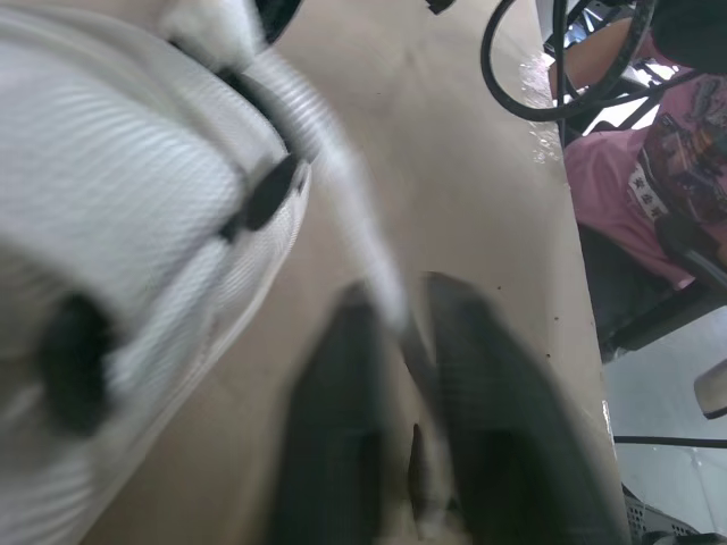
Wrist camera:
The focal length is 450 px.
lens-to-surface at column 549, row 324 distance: 0.193 meters
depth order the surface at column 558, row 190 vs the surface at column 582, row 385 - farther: the surface at column 558, row 190
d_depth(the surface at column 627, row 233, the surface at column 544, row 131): 0.486 meters
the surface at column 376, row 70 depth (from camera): 0.249 meters
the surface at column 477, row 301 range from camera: 0.083 meters
